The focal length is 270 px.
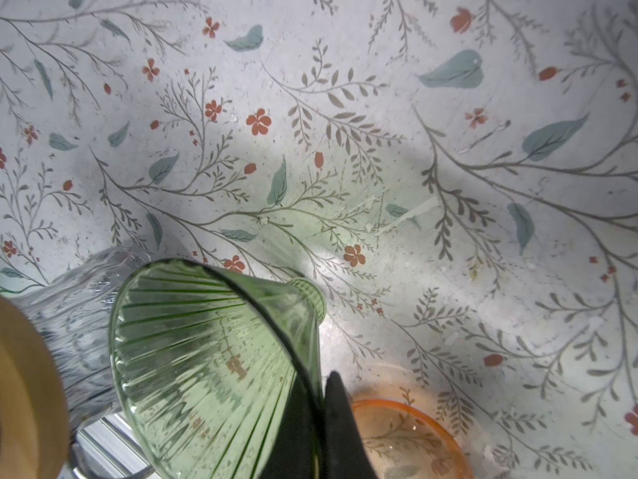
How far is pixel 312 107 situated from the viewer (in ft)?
0.558

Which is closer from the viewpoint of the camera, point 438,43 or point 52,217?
point 438,43

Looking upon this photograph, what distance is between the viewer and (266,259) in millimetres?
191

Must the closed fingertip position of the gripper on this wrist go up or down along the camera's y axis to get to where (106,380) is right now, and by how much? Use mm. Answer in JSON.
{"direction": "down", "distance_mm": 27}

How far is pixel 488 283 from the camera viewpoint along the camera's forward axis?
0.159 metres

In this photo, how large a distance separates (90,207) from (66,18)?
138 millimetres

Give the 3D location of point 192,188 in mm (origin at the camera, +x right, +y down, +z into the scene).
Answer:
(-94, -36, 198)

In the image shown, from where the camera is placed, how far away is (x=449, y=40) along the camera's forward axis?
0.147 m

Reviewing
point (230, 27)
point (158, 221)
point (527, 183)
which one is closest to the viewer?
point (527, 183)

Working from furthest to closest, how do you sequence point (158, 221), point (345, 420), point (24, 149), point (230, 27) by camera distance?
point (24, 149) > point (158, 221) > point (230, 27) > point (345, 420)

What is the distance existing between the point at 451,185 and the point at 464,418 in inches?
5.43

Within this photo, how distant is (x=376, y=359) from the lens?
18.2cm

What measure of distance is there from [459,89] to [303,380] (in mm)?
160

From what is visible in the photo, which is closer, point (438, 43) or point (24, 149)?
point (438, 43)

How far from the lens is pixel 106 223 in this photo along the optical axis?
0.727 ft

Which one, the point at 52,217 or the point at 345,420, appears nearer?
the point at 345,420

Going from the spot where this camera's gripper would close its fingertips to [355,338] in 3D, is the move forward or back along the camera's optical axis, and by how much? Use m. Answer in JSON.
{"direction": "forward", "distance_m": 0.088}

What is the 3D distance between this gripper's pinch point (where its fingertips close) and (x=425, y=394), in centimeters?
11.7

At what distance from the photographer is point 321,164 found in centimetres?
17.4

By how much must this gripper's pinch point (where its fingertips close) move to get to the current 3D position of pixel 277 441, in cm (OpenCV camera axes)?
(-0.9, -0.3, -3.0)

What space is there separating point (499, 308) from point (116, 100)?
30.0 centimetres

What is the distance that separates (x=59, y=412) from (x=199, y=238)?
11.4cm

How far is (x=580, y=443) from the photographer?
0.158 m

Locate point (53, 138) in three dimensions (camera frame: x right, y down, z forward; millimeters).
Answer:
(-223, -80, 224)

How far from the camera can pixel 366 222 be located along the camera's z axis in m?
0.171

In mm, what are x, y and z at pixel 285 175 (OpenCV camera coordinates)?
(-23, -41, 180)

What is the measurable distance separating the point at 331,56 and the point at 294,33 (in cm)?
2.8
